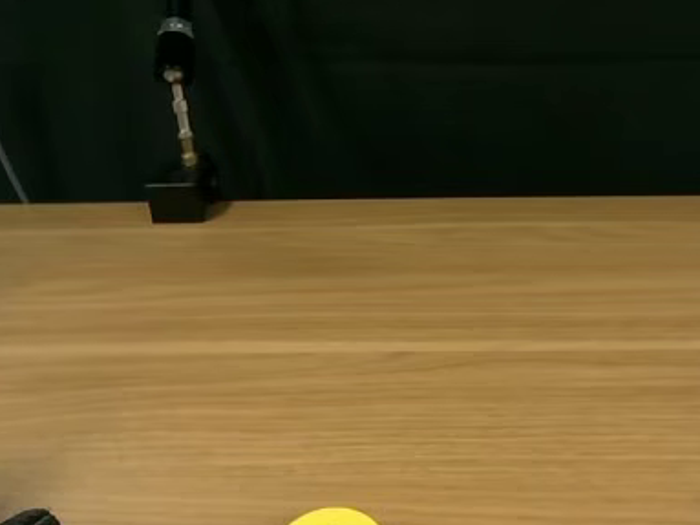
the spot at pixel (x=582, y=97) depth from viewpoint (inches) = 26.7
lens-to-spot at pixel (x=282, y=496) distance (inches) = 12.7
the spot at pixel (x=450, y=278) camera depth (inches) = 19.4
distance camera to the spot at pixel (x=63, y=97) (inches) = 29.6
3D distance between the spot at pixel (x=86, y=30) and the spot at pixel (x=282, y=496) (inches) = 22.1
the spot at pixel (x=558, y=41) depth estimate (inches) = 26.0
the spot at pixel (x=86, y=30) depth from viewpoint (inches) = 28.1
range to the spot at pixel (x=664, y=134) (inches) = 26.8
